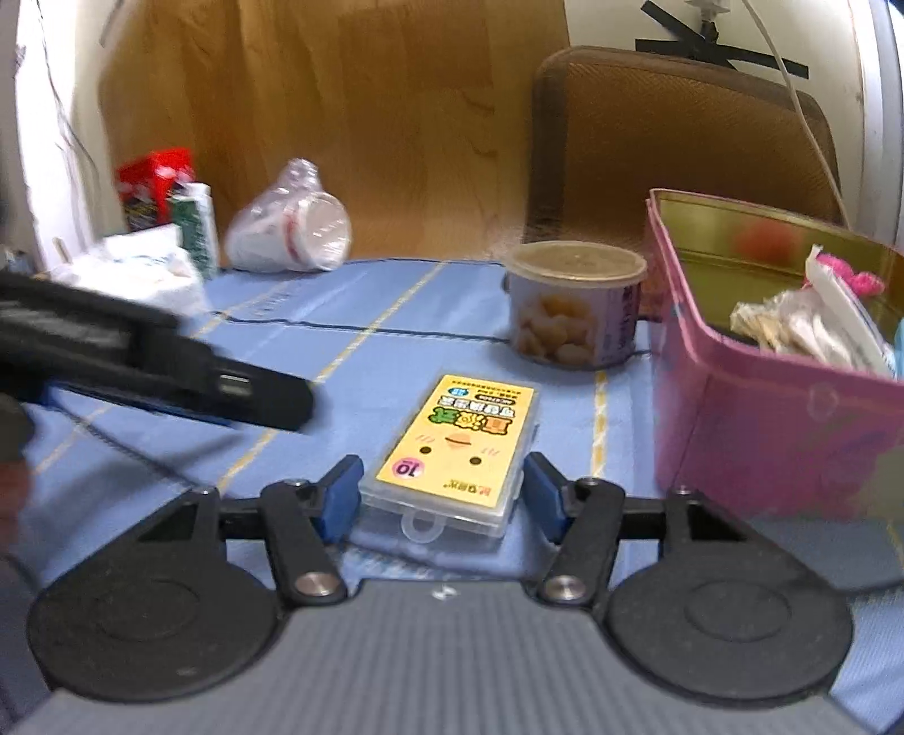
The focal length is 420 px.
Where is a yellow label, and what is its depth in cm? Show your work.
Position in the image: (458, 446)
Edge pixels: (412, 421), (515, 452)
Size in the image = √((515 - 412)² + (452 - 421)²) = 108 px
Actual size ≈ 3.8 cm
Depth = focal length × actual size / size in the image = 420 × 3.8 / 108 = 14.8 cm
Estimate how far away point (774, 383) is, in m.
0.10
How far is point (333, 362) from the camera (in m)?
0.26
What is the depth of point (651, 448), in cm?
16.6
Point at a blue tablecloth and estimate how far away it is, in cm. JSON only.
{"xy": [396, 340], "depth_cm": 27.5}
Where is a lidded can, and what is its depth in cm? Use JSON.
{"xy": [576, 305], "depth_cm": 21.0}
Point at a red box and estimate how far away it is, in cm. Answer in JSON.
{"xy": [153, 181], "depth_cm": 41.1}
